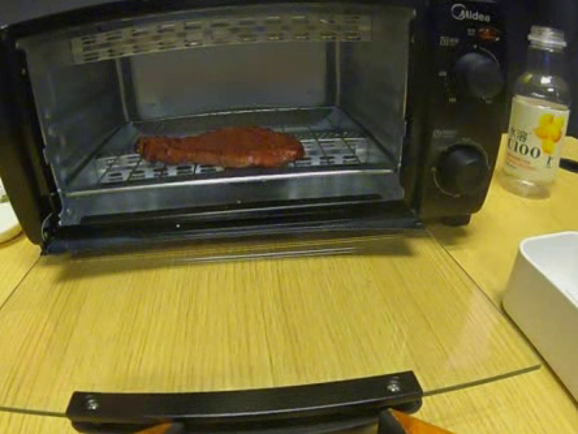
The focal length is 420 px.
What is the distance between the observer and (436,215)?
0.886ft

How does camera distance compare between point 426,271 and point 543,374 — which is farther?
point 426,271

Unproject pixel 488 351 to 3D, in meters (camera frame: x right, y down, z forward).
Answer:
(0.104, 0.076, 0.186)

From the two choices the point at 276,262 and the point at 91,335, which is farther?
the point at 276,262

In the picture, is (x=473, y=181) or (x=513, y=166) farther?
(x=513, y=166)

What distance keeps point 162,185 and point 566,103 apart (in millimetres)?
348

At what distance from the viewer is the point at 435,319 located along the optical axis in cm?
21.3

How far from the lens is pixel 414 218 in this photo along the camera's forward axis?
270mm

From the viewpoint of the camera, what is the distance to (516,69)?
58.8 cm

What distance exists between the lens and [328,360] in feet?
0.62

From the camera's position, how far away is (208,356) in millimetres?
194

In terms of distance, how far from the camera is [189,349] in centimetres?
19.9

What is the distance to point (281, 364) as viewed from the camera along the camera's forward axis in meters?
0.19

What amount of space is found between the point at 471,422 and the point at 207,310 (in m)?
0.16

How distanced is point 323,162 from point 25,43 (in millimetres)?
218

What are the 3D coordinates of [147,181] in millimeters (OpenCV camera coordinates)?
(-97, -29, 275)

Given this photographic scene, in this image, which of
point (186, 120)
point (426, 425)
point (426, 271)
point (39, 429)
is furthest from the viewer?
point (186, 120)

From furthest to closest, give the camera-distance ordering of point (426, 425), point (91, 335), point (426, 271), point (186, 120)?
1. point (186, 120)
2. point (426, 271)
3. point (91, 335)
4. point (426, 425)

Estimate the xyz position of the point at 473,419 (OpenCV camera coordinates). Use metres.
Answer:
(0.082, 0.099, 0.149)

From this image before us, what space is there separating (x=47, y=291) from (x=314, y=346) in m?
0.18

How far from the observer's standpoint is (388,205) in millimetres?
271

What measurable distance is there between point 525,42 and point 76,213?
712 mm

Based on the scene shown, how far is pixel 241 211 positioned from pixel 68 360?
0.15 m
